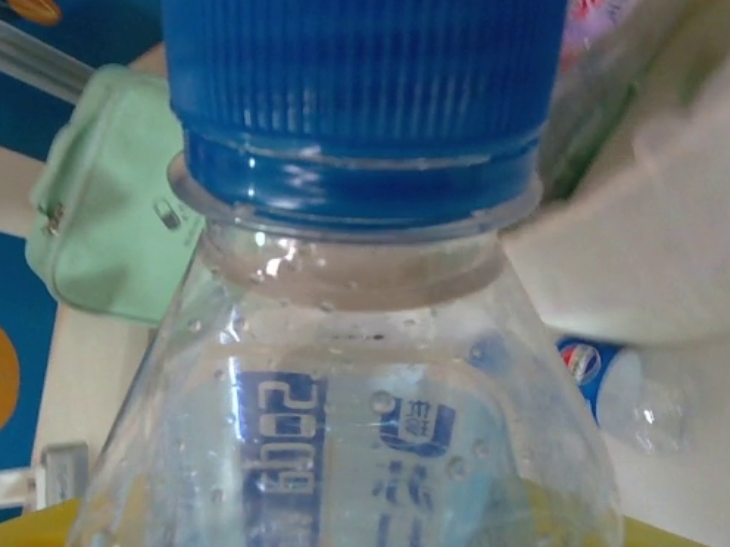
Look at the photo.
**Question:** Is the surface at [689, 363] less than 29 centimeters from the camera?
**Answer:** No.

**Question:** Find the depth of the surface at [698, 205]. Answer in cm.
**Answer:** Approximately 16.0 centimeters.

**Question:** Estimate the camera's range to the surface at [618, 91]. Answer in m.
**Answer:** Approximately 0.321 meters.

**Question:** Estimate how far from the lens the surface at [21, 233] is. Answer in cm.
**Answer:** Approximately 71.1 centimeters.

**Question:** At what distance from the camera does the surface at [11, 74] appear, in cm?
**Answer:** Approximately 72.2 centimeters.

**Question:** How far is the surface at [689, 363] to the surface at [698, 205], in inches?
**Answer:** Approximately 11.0 inches.

